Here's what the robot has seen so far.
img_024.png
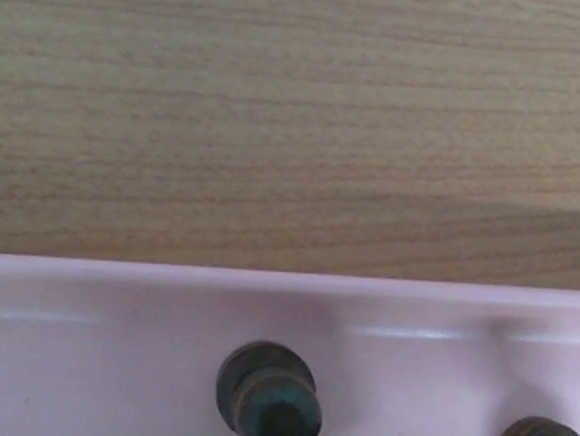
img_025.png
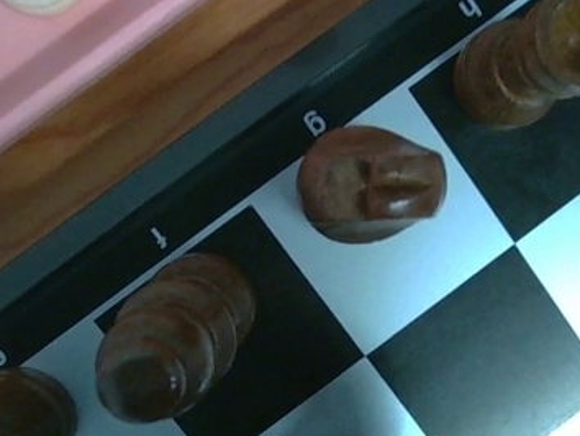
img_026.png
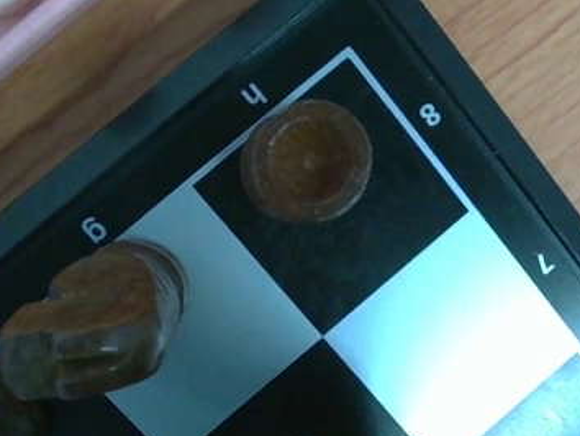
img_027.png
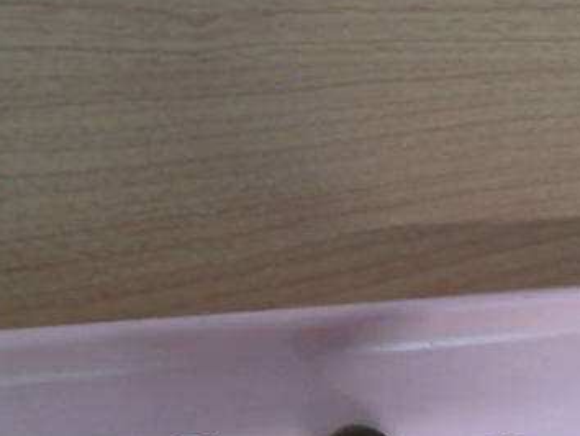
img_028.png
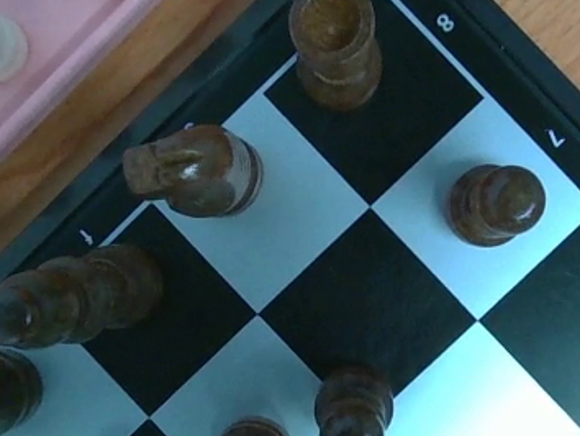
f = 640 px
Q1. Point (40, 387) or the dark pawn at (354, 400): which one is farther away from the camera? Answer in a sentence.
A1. Depth comparison of point (40, 387) and the dark pawn at (354, 400): the farther is point (40, 387).

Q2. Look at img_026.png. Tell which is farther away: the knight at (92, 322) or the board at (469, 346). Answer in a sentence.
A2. Between the knight at (92, 322) and the board at (469, 346), the one lying at greater depth is the board.

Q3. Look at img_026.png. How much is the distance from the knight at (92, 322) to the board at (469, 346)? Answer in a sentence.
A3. The knight at (92, 322) and the board at (469, 346) sit about 6.4 cm from each other.

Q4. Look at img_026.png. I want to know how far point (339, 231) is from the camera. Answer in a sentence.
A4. The distance from the camera to point (339, 231) is 10.2 cm.

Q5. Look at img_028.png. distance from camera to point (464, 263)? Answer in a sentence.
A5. Measured from the camera, point (464, 263) is 12.6 cm away.

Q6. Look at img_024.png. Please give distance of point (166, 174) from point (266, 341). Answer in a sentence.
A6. Between point (166, 174) and point (266, 341), the distance is 3.2 cm.

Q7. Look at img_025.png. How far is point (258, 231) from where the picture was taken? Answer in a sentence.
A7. Point (258, 231) appears at a camera distance of 10.5 cm.

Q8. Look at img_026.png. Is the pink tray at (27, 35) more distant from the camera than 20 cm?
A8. No

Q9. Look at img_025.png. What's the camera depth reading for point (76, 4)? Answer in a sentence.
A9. The camera is separated from point (76, 4) by 11.7 cm.

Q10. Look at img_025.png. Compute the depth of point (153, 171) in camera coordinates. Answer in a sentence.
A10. The z-distance from the camera to point (153, 171) is 10.5 cm.

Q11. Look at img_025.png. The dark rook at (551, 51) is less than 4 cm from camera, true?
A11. No

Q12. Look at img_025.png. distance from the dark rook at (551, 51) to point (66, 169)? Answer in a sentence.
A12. As the crow flies, the dark rook at (551, 51) to point (66, 169) is 8.6 cm.

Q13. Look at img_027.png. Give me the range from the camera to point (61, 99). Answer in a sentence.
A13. Looking through the camera, point (61, 99) is about 13.1 cm away.

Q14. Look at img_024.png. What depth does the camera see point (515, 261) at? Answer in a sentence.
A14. From where the picture was taken, point (515, 261) is about 11.6 cm away.

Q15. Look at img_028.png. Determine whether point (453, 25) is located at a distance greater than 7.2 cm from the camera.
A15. Yes

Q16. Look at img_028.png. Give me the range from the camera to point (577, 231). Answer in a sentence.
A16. The distance from the camera to point (577, 231) is 12.3 cm.

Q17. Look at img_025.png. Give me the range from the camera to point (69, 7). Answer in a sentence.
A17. The camera is separated from point (69, 7) by 11.7 cm.

